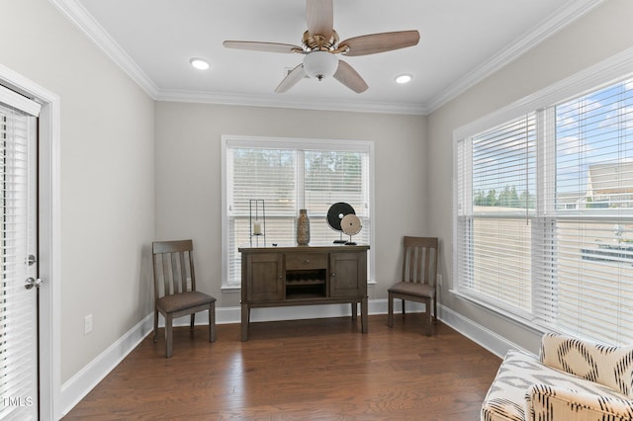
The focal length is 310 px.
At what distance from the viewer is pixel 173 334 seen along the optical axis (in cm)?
331

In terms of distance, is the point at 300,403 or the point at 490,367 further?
the point at 490,367

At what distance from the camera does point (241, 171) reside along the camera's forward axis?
12.1 ft

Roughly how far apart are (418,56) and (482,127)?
945 millimetres

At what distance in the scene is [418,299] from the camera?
333cm

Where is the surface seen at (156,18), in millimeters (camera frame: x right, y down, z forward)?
(-1133, -1365, 2205)

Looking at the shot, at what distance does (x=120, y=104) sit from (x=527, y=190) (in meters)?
3.57

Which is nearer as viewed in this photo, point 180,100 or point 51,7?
point 51,7

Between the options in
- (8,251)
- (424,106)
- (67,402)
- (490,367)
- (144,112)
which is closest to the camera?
(8,251)

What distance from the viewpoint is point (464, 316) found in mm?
3326

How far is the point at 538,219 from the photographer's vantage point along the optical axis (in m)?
2.46

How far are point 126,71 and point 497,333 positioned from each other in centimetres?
414

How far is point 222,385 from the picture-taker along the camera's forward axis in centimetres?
234

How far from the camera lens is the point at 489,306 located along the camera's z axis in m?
2.93

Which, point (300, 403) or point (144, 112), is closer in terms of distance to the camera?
point (300, 403)

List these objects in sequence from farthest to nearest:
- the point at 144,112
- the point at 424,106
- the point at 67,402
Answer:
1. the point at 424,106
2. the point at 144,112
3. the point at 67,402

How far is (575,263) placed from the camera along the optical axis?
2178 millimetres

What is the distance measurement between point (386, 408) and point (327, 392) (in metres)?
0.42

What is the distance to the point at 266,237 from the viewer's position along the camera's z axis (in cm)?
374

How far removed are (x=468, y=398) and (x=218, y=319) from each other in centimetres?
264

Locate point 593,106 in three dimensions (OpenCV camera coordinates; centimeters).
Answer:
(181, -68, 203)

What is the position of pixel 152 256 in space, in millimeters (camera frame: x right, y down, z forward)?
(-1684, 473, 3197)

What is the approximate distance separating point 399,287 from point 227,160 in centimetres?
247
